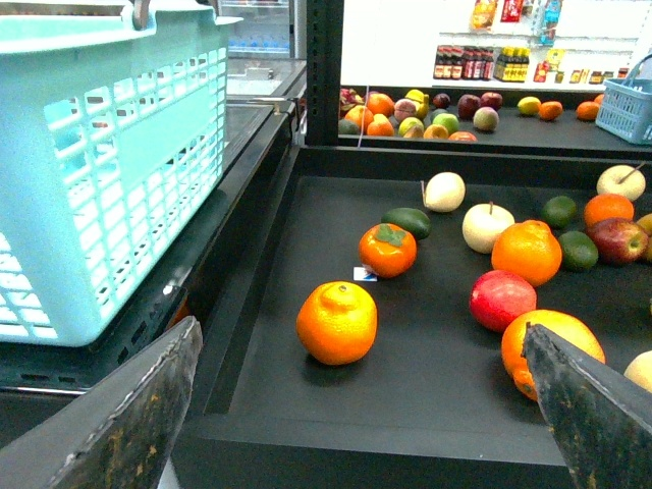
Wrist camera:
### If the robot's other arm moved the turquoise basket at (102, 173) into line with this gripper, toward which side of the image would it move it?
right

### To put the turquoise basket at (102, 173) where the knobbly orange at (337, 323) is, should it go right or left in the photo?
right

### is the knobbly orange at (337, 323) down or up from the turquoise basket at (102, 173) in the photo? one word answer
down

### Would a 0.09 m forward shift leave the gripper's fingertips short of the turquoise basket at (102, 173)? (Y/N)
Y

### In camera depth, does carrying the knobbly orange at (337, 323) to the turquoise basket at (102, 173) take it farther from the lens or closer to the lens?
closer

